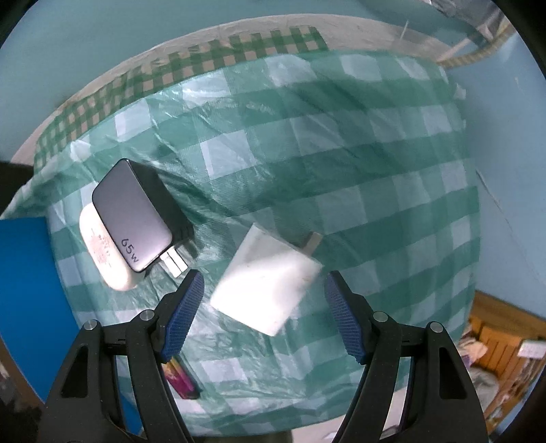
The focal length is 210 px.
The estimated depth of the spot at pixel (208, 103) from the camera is 0.135 m.
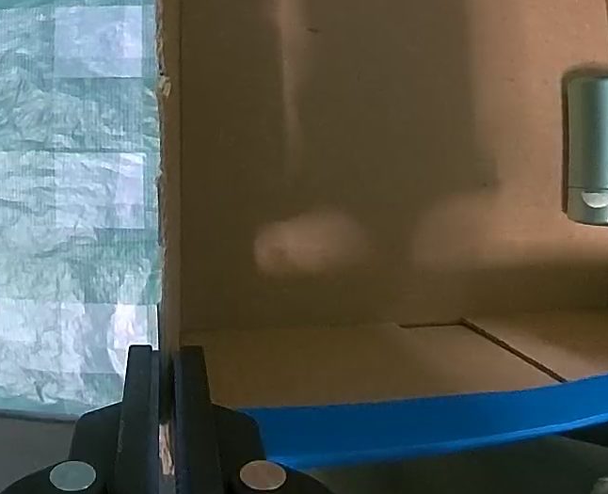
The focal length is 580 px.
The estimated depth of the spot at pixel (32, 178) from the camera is 0.206 m.
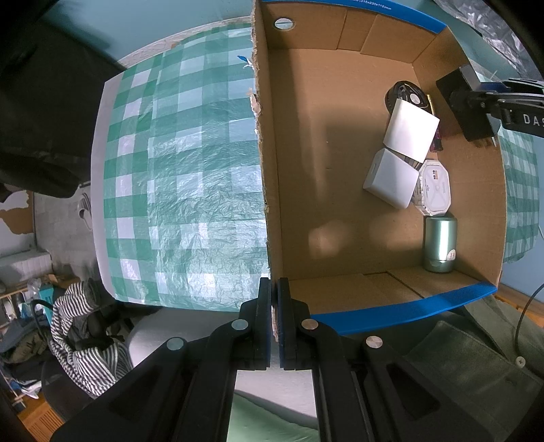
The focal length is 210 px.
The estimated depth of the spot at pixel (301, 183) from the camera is 0.214 m.
